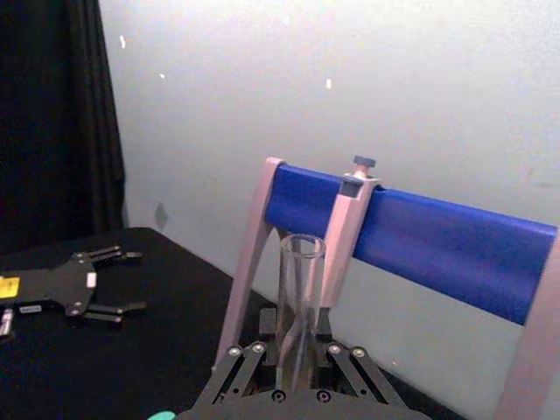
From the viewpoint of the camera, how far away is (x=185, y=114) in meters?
0.696

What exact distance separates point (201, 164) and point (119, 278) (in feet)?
0.890

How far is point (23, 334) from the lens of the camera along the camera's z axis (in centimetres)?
48.7

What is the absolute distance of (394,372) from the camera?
457 mm

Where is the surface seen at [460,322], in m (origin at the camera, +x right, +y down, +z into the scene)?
(0.206, 0.127, 0.386)

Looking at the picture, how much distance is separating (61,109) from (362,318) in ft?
2.914

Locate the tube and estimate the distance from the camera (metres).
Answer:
[299,298], 0.128 metres

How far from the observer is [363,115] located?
1.384 ft

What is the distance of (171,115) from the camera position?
73.6 cm

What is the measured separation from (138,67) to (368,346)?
75.6cm

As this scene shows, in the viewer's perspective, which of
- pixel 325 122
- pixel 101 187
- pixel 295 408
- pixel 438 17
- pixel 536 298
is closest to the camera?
pixel 295 408

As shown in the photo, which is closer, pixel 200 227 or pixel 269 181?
pixel 269 181

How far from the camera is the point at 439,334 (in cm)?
40.5

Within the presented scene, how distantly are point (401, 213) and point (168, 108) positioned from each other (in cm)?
60.7

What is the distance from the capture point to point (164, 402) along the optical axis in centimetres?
39.3

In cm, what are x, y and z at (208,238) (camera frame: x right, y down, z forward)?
(-14.6, 6.0, 72.8)

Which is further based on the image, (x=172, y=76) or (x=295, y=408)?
(x=172, y=76)

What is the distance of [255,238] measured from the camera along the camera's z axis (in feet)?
1.304
